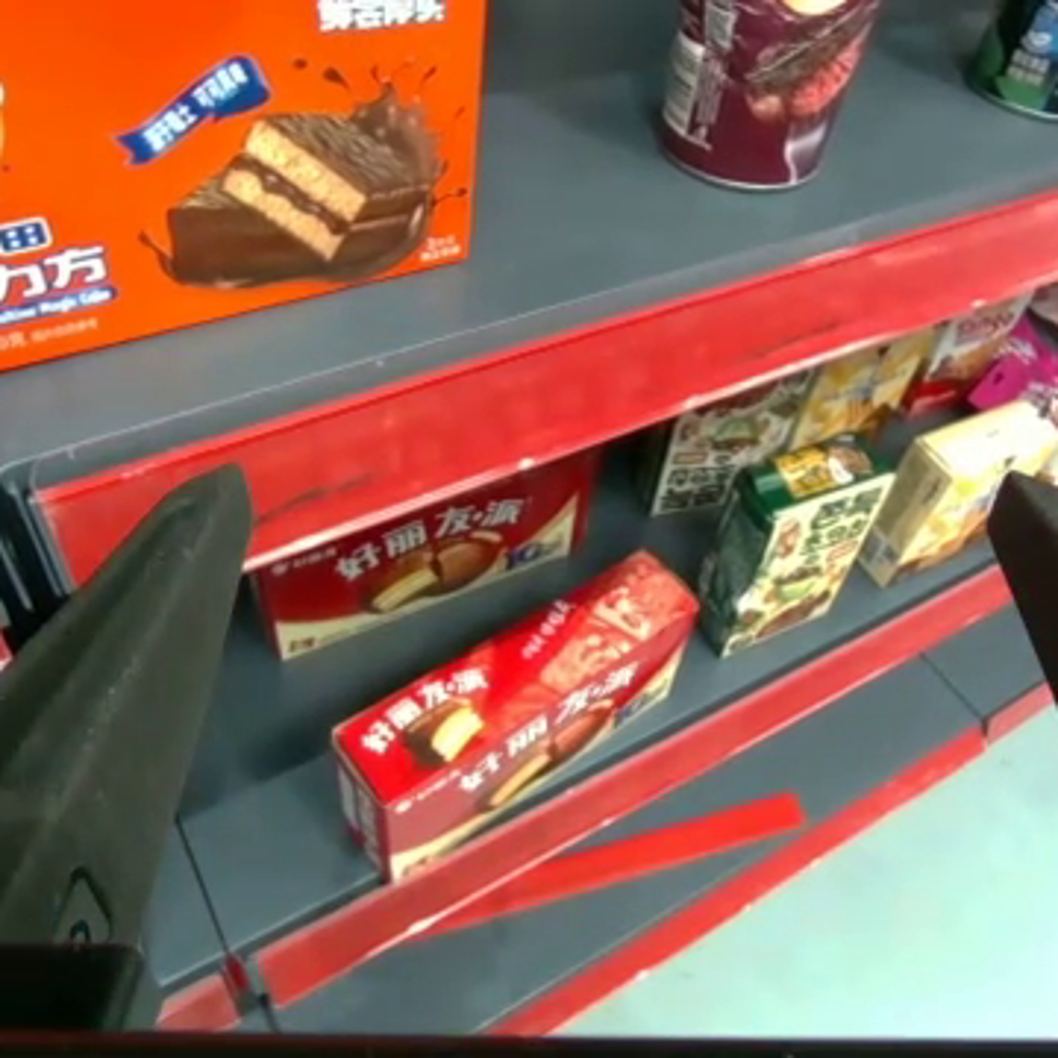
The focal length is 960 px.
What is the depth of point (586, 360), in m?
0.307
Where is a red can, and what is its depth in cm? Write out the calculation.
Pixel: (762, 60)
Edges: (668, 95), (841, 95)
Size in pixels = 841 - 668 = 173 px
Actual size ≈ 6.2 cm
Depth = focal length * actual size / size in pixels = 960 * 6.2 / 173 = 34.4 cm
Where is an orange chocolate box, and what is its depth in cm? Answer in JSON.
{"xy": [72, 177], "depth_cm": 23.3}
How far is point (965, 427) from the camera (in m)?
0.701
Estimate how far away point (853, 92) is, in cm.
42.8
